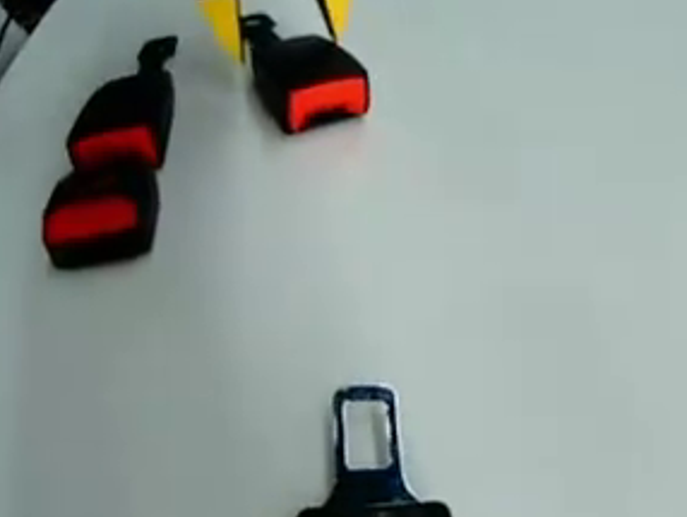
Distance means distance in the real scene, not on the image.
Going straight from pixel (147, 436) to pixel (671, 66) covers 461 mm.
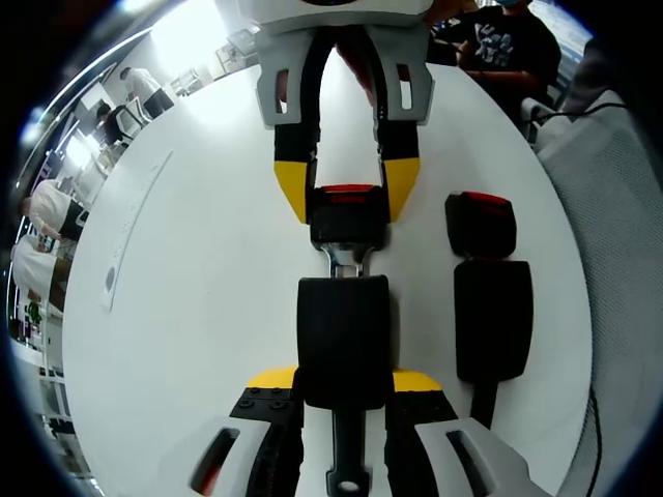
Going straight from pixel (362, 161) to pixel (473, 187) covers 98 mm.
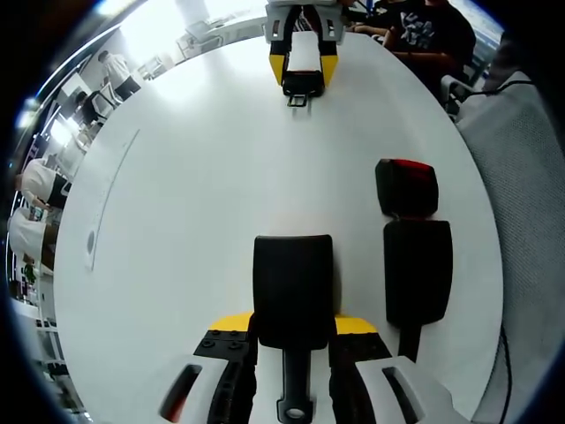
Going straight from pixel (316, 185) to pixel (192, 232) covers 114 mm.
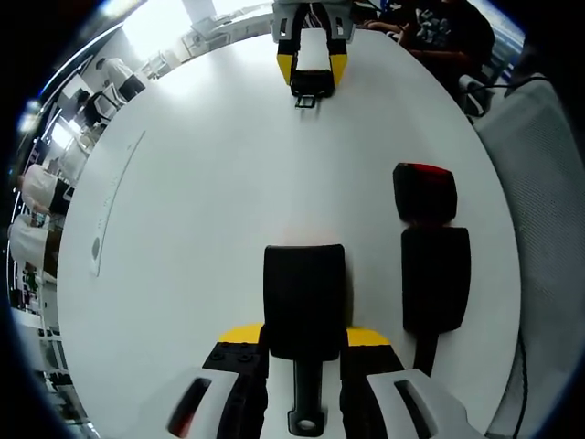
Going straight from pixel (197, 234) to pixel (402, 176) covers 173 mm.
